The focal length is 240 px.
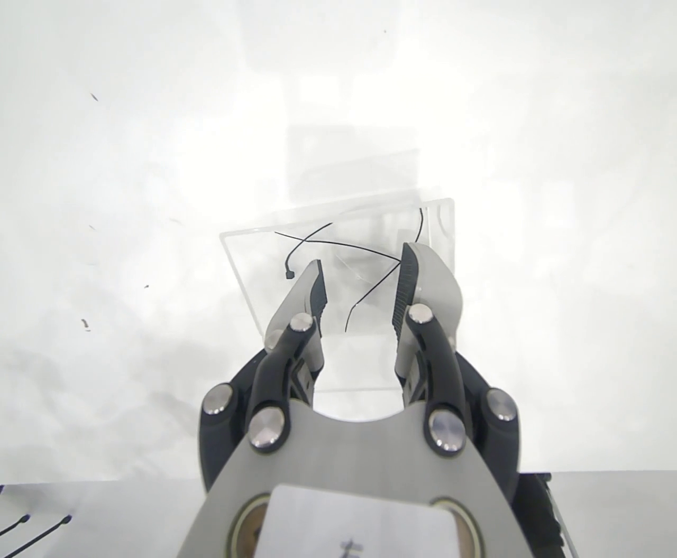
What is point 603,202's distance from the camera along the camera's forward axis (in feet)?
0.379

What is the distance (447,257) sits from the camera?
135 mm

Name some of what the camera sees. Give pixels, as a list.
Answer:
- clear plate (249,264)
- zip tie (339,244)

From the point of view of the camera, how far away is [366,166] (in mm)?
120

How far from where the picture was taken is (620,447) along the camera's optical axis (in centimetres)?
17.9

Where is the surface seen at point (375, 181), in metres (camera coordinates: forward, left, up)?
(0.122, -0.009, 0.041)

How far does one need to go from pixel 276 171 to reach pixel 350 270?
6.9cm

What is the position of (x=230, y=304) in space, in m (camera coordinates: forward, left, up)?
(0.164, 0.090, -0.031)

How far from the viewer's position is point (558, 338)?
0.149 m

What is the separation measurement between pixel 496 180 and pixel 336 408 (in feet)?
0.659

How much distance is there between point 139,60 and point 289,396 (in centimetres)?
16.4

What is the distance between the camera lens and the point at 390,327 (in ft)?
0.520

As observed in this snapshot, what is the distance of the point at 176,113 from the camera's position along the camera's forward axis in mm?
119

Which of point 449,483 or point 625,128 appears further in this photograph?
point 625,128

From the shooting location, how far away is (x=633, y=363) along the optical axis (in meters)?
0.150

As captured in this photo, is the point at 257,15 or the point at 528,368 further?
the point at 528,368

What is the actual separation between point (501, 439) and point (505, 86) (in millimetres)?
130

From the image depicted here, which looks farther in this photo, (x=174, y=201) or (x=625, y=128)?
(x=174, y=201)
